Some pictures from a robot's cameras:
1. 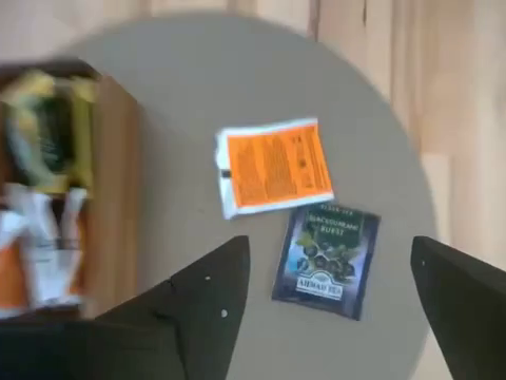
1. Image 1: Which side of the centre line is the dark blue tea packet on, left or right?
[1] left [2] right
2
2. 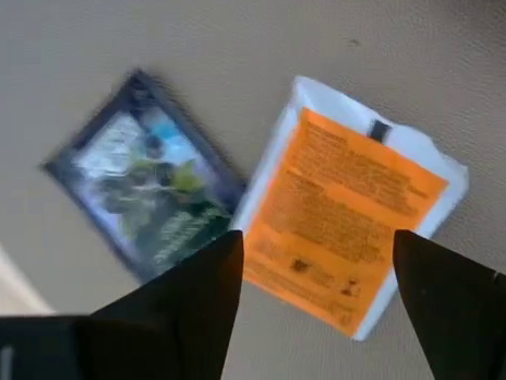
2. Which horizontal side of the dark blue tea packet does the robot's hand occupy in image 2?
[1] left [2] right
2
